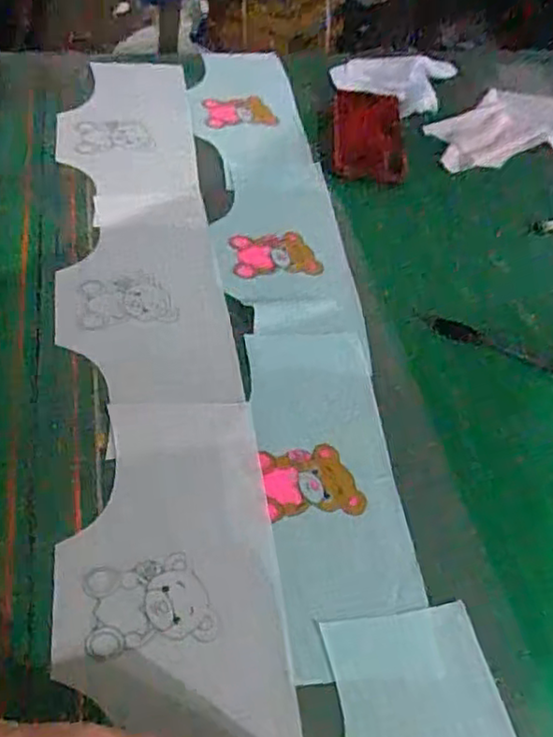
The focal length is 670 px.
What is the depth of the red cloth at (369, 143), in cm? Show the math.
Opposite edges: (369, 93), (369, 180)
Real size ≈ 10.3 cm
Size in the image = 180 − 93 = 87 px
Distance from the camera = focal length × real size ÷ size in the image = 670 × 10.3 ÷ 87 = 79.3 cm
